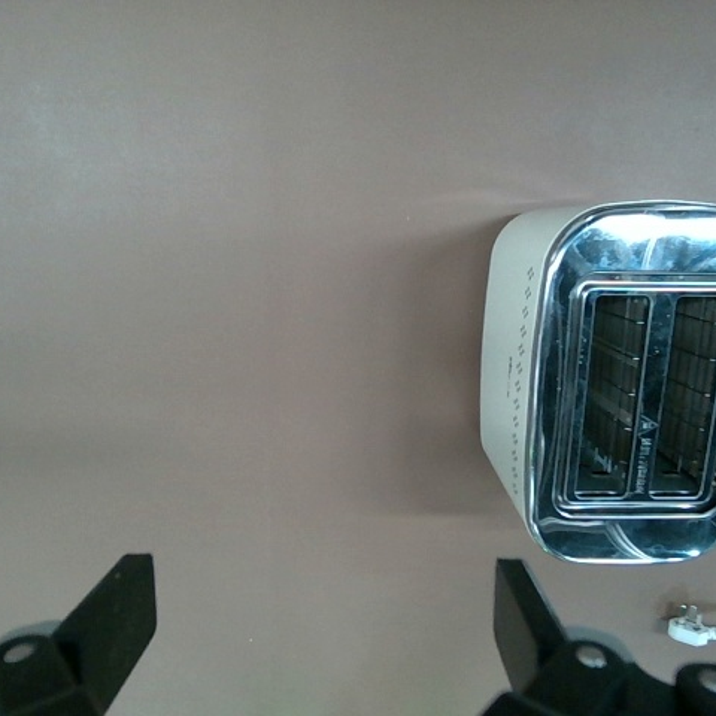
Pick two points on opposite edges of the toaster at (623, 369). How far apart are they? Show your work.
Real size: about 24.2 cm
Edges: (608, 560), (638, 202)
Apparent size = sqrt((638 - 608)^2 + (560 - 202)^2) = 359 px
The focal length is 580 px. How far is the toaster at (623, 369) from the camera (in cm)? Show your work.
Depth = focal length * real size / apparent size = 580 * 24.2 / 359 = 39.1 cm
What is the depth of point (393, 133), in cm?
50.5
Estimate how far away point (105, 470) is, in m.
0.569
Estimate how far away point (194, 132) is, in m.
0.500
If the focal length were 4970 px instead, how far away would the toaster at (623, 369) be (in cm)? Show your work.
Depth = focal length * real size / apparent size = 4970 * 24.2 / 359 = 335.0 cm
